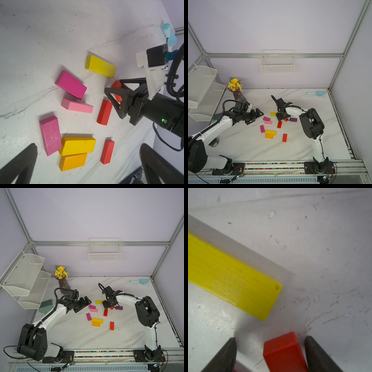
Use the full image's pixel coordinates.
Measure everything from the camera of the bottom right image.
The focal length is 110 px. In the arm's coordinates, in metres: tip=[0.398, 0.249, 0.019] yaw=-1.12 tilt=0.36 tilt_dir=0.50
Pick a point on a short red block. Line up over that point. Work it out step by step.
Short red block: at (283, 354)
Where the gripper would land: (270, 343)
Gap right in the picture ~ 0.012 m
Gap up in the picture ~ -0.001 m
Picture right, in the arm's axes = (cos(yaw), sin(yaw)) = (cos(-1.12), sin(-1.12)) = (0.436, -0.900)
Picture up, in the arm's axes = (-sin(yaw), cos(yaw)) = (0.900, 0.436)
Move = gap right * picture right + gap up * picture up = 0.012 * (0.436, -0.900) + (-0.001) * (0.900, 0.436) = (0.004, -0.011) m
New position = tip + move = (0.398, 0.249) + (0.004, -0.011) = (0.402, 0.238) m
Length of the move = sqrt(0.004**2 + (-0.011)**2) = 0.012 m
Lined up before moving (within 0.02 m)? 0.012 < 0.02, so yes
